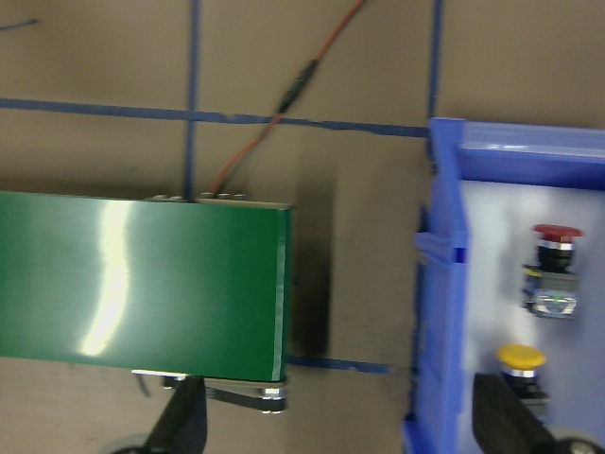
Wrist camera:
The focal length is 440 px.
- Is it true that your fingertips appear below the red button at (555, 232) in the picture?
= Yes.
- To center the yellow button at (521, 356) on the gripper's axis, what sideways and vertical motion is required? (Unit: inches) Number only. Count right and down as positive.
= [+7.0, +3.0]
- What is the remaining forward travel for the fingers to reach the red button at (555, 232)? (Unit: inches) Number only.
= 8.9
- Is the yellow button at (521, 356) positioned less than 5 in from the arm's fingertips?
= No.
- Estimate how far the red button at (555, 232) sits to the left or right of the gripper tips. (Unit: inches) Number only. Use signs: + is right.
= +8.2
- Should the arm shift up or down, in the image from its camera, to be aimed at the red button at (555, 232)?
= up
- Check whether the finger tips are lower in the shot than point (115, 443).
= No.
